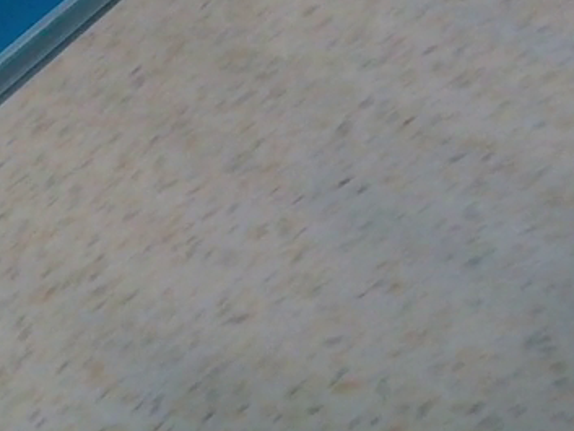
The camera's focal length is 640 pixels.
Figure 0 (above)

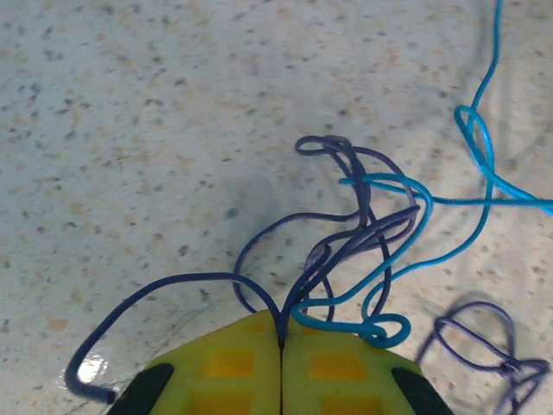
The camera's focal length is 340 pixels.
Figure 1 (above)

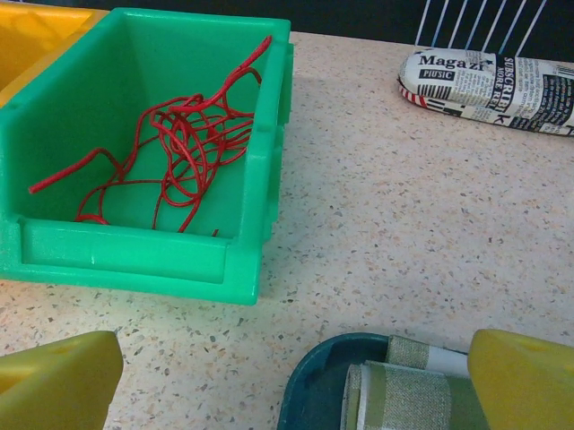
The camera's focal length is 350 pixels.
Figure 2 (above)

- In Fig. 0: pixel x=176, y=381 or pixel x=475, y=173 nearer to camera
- Pixel x=176, y=381
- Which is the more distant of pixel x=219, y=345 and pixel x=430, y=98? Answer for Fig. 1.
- Pixel x=430, y=98
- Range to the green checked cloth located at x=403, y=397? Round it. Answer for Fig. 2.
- 13 cm
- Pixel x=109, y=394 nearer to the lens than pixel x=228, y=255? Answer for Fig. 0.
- Yes
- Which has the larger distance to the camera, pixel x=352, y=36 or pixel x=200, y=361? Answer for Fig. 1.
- Pixel x=352, y=36
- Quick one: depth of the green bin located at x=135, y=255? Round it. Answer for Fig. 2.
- 15 cm
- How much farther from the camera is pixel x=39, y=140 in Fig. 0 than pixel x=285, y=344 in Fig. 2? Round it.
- 7 cm
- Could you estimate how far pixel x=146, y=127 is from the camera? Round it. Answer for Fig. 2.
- 27 cm
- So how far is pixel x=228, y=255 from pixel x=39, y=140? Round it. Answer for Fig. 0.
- 9 cm
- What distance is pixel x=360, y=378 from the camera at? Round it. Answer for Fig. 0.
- 18 cm
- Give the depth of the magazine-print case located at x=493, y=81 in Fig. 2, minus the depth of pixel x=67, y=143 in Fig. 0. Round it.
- 4 cm
